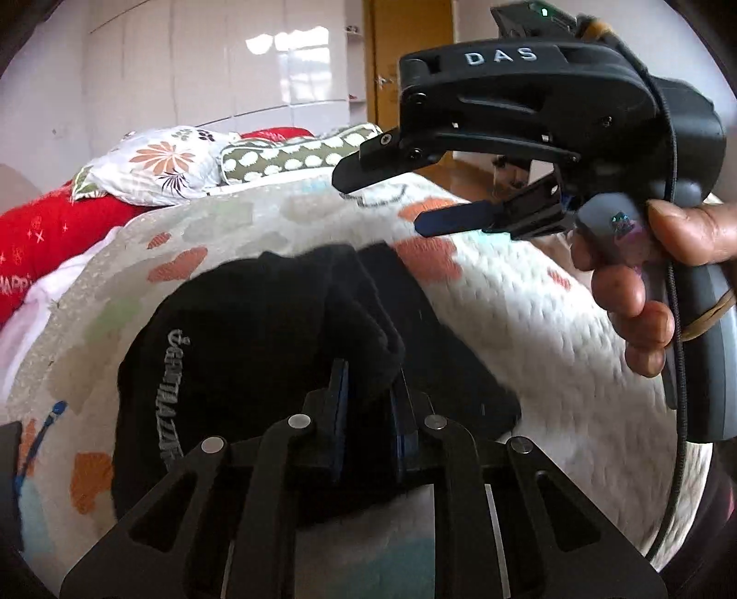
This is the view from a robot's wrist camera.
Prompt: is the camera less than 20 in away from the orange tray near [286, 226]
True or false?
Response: I don't see the orange tray anywhere in the frame.

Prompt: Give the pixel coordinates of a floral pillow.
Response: [161, 161]

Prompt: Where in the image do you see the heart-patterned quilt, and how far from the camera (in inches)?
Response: [507, 295], 9.3 in

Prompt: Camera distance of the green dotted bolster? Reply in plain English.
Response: From the lens, the green dotted bolster is about 23.5 in away.

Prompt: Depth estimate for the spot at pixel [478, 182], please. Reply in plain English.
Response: From the look of it, the spot at pixel [478, 182] is 93.2 in from the camera.

